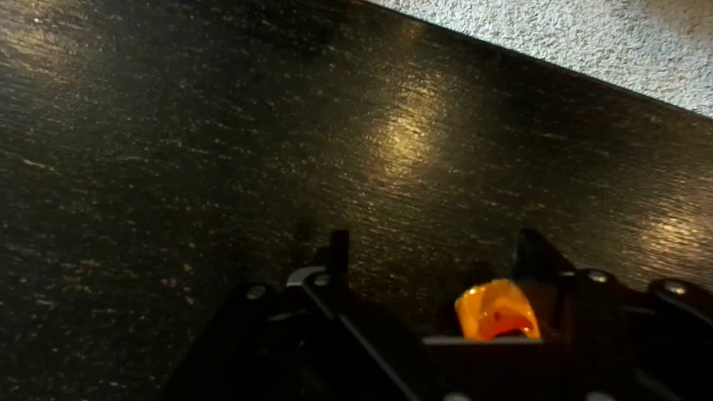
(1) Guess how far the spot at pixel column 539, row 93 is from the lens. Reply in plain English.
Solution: About 20.9 cm.
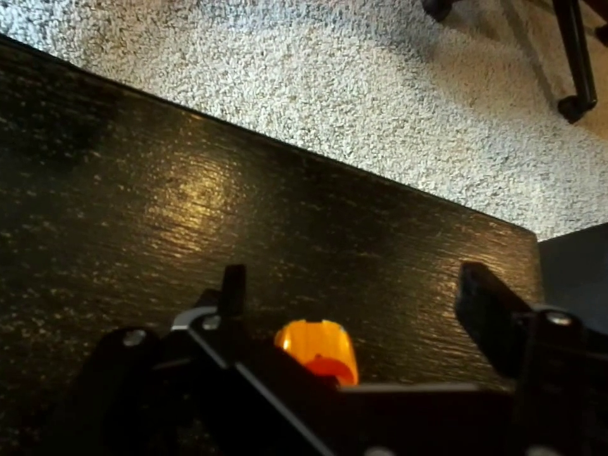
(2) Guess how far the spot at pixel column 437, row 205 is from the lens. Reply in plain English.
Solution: About 23.5 cm.
